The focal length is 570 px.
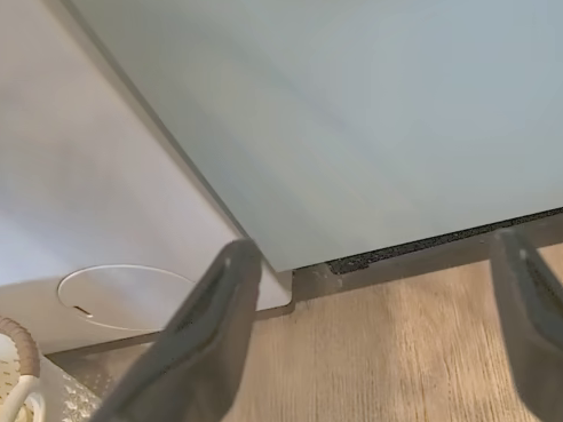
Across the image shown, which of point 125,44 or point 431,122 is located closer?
point 125,44

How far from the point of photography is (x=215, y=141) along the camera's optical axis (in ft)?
1.066

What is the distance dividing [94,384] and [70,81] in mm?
343

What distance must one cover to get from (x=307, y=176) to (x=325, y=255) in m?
0.094

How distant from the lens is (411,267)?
492mm

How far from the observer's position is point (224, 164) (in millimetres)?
341

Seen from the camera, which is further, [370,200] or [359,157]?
[370,200]

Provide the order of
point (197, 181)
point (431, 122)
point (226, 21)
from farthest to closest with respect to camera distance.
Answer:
point (197, 181)
point (431, 122)
point (226, 21)

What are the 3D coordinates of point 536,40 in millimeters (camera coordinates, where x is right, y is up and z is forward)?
(128, 86, 262)

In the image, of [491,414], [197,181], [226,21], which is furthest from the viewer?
[491,414]

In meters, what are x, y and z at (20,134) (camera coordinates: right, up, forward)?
(-0.140, 0.042, 0.325)

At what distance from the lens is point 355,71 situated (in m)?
0.282

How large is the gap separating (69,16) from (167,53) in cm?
4.4

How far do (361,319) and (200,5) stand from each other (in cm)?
31.4

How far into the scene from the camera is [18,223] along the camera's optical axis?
391 mm

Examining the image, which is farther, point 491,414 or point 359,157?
point 491,414

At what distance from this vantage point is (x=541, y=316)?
8.3 cm

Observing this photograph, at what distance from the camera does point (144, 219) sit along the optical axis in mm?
387

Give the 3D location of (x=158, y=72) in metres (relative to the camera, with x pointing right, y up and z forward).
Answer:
(-0.060, 0.069, 0.287)

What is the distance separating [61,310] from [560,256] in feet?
1.359

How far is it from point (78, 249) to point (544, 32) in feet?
1.094

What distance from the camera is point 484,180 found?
1.149ft

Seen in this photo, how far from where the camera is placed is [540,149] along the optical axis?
1.069 feet
